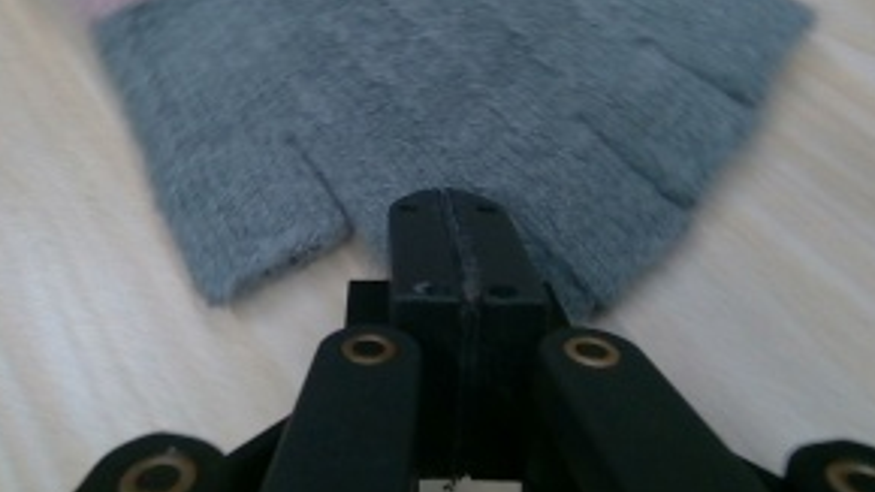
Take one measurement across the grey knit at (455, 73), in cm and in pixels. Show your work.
Real size ≈ 13.7 cm
Endpoints: (99, 59), (772, 87)
Apparent size = √((772 - 99)² + (87 - 59)²) = 674 px
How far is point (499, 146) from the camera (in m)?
0.108
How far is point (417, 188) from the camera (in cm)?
10.7
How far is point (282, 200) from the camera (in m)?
0.107
